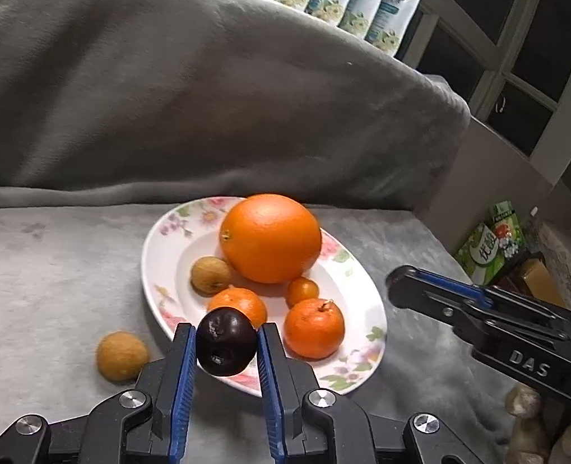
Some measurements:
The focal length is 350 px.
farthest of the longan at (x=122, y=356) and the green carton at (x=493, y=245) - the green carton
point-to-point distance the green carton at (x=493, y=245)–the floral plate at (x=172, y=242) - 75.6 cm
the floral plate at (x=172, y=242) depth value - 23.0 cm
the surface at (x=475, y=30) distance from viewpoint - 132.6 cm
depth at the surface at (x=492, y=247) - 71.7 cm
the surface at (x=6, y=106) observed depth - 17.3 cm
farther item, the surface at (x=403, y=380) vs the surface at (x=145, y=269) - the surface at (x=403, y=380)
